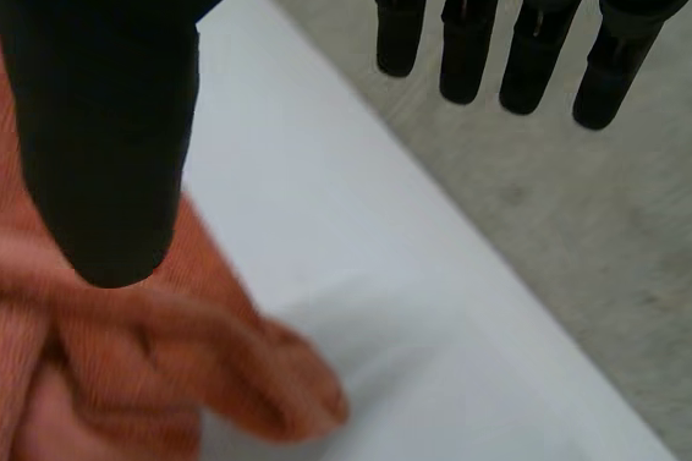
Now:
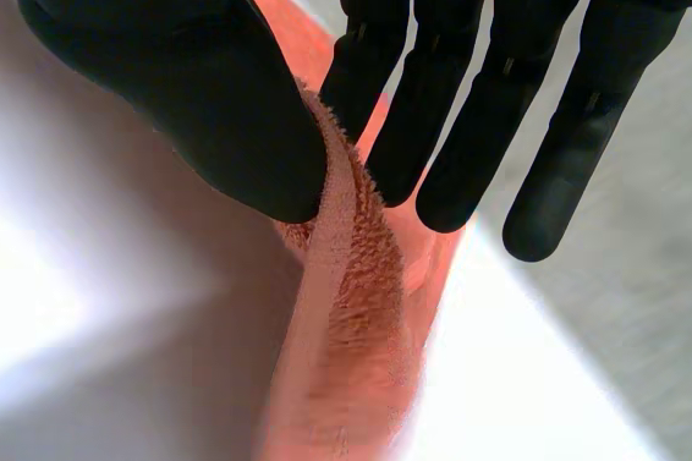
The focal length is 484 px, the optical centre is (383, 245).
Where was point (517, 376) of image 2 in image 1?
[517, 391]
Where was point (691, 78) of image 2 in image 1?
[686, 98]
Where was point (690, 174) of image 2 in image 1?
[690, 191]
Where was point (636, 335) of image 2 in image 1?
[645, 348]
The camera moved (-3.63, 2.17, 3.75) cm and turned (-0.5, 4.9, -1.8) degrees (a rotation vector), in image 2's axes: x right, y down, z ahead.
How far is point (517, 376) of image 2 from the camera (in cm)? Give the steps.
In image 1: (517, 391)
Lens distortion: small
With the camera's turn undone = (517, 391) rotated by (0.5, -4.9, 1.8) degrees = (469, 387)
Disparity in x = 469 - 517 = -48 px
Pixels from centre = 469 - 383 = 86 px
Depth = (focal length * move right - pixels from centre * move ahead) / disparity = (484 * (-3.63) - 86 * 3.75) / (-48) = (-1756.92 - 322.5) / (-48) = -2079.42 / (-48) = 43.3 cm
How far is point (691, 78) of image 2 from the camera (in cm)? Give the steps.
In image 1: (686, 98)
Lens distortion: small
With the camera's turn undone = (686, 98) rotated by (0.5, -4.9, 1.8) degrees = (636, 109)
Disparity in x = 636 - 691 = -55 px
Pixels from centre = 636 - 383 = 253 px
Depth = (focal length * move right - pixels from centre * move ahead) / disparity = (484 * (-3.63) - 253 * 3.75) / (-55) = (-1756.92 - 948.75) / (-55) = -2705.67 / (-55) = 49.2 cm
